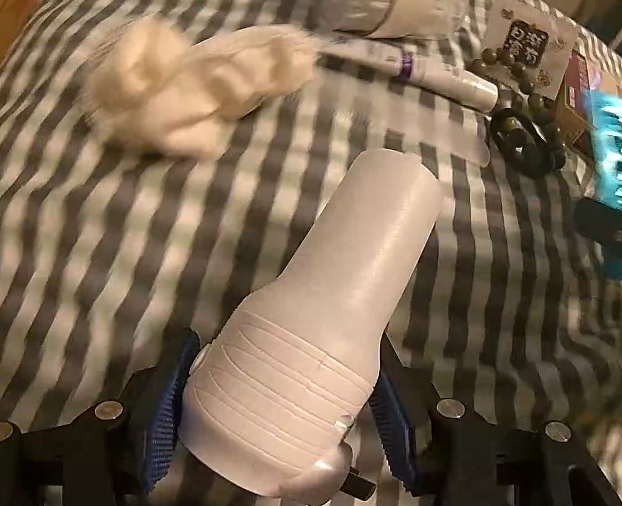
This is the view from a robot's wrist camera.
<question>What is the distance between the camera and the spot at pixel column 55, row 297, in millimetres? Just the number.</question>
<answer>127</answer>
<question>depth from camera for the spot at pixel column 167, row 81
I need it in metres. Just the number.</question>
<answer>0.142</answer>
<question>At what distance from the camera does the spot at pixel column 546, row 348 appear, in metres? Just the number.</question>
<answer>0.159</answer>
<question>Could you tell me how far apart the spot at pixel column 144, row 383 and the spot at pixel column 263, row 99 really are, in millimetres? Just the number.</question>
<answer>138</answer>
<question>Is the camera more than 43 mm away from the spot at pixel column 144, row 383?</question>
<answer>Yes</answer>
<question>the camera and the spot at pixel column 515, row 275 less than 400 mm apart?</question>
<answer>Yes</answer>
